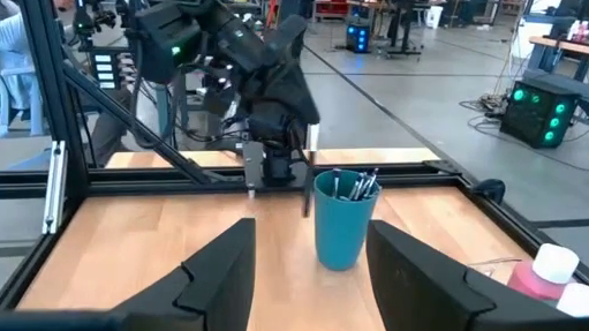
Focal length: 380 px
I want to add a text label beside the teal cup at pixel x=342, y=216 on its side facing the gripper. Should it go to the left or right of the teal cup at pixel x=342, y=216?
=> left
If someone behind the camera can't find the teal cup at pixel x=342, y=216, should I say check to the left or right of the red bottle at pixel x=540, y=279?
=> left
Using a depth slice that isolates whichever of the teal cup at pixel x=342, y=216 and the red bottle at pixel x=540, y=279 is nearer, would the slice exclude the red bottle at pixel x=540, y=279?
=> no
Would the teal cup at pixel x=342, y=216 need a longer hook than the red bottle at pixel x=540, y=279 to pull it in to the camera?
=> yes
